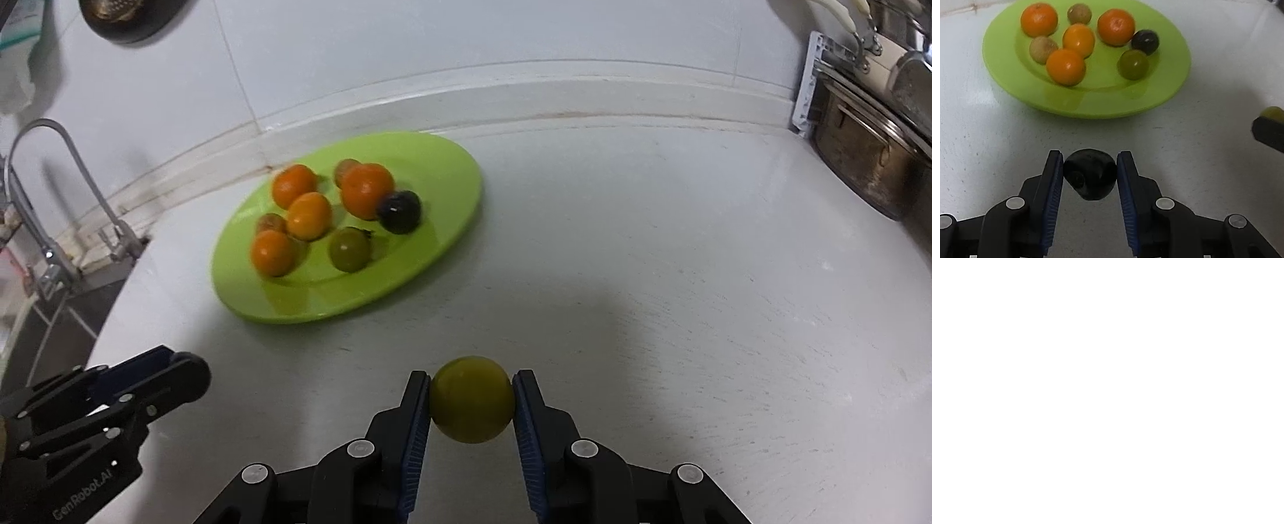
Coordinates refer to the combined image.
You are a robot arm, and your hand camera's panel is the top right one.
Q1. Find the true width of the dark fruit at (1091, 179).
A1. 2.4 centimetres.

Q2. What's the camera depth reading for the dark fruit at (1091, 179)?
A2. 10.9 centimetres.

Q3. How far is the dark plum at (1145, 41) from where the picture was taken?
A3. 23.8 centimetres.

